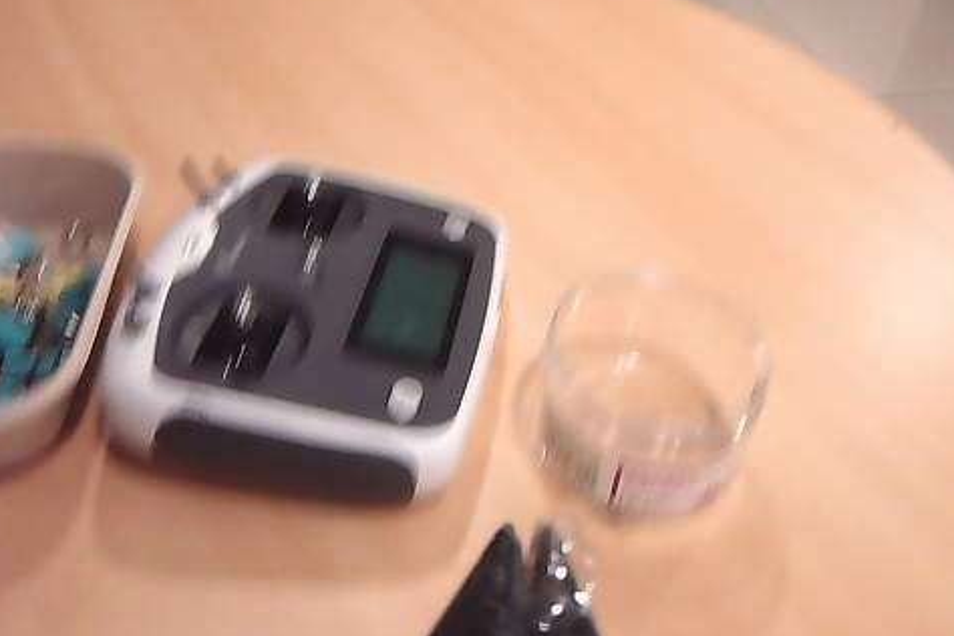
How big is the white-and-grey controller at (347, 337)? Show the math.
Actual size ~ 14.7 cm
Edge pixels: (130, 296), (486, 364)
Apparent size = sqrt((486 - 130)**2 + (364 - 296)**2) = 362 px
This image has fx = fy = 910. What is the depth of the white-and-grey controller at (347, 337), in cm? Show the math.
Distance = focal length * actual size / apparent size = 910 * 14.7 / 362 = 37.0 cm
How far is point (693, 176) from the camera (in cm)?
60.5
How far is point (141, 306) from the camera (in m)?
0.37
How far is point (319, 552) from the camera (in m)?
0.36
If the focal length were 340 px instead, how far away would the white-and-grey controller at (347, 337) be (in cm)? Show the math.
Distance = focal length * actual size / apparent size = 340 * 14.7 / 362 = 13.8 cm
